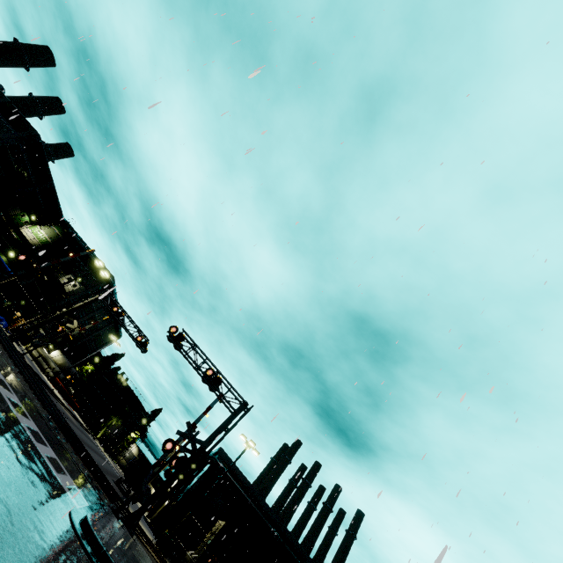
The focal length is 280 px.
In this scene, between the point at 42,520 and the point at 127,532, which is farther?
the point at 127,532

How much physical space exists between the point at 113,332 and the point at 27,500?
6602cm

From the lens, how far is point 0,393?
33.5ft

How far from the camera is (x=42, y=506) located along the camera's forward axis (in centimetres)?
664

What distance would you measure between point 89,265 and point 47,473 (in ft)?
158

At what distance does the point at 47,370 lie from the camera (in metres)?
44.1

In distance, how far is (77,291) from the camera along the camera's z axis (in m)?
45.4

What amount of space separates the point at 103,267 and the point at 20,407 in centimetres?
2262

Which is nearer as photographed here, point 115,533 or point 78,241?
point 115,533

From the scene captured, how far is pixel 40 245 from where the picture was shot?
144 ft

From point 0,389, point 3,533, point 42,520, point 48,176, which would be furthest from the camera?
point 48,176

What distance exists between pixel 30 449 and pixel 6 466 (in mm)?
3583

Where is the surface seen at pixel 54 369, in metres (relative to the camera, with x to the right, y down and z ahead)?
(-37.52, 14.64, 46.62)

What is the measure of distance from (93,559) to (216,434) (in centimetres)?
1161

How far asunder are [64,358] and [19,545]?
194ft

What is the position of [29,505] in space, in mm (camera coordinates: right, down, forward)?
(-5344, 4747, 5969)

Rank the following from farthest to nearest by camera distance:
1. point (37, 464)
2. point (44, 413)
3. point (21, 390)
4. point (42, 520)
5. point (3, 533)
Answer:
point (44, 413)
point (21, 390)
point (37, 464)
point (42, 520)
point (3, 533)

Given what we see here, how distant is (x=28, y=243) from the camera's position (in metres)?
43.7

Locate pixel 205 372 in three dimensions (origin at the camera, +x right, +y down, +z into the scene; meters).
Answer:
(-5.34, 6.39, 19.77)

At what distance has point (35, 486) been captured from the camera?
7082 millimetres

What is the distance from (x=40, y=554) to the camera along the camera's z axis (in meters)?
5.00

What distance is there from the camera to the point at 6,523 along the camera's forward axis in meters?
4.62

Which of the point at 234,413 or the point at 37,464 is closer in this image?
the point at 37,464
